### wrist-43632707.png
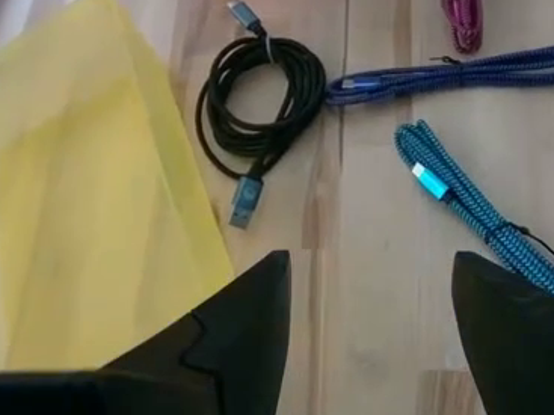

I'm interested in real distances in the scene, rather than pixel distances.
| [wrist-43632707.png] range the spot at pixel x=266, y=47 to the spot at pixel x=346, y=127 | 3.2 inches |
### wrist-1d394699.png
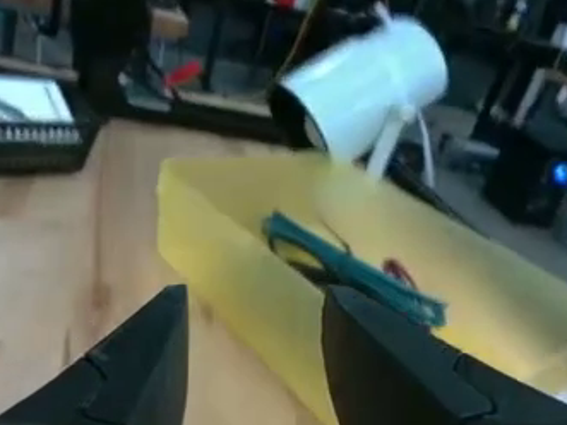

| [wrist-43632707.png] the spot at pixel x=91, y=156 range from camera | 15.0 inches |
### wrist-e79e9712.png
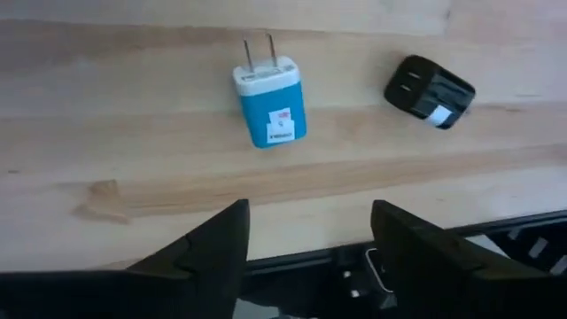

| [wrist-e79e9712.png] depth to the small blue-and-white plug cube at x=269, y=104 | 5.6 inches |
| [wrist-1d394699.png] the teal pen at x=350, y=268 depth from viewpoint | 16.3 inches |
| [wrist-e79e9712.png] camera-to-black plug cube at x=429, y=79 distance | 6.4 inches |
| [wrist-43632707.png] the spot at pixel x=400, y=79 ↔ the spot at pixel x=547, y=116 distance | 3.5 inches |
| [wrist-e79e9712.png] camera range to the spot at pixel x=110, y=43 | 5.5 inches |
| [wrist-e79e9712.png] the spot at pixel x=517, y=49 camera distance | 7.9 inches |
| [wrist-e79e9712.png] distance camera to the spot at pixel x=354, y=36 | 6.6 inches |
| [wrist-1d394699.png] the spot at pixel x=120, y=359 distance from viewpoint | 2.8 inches |
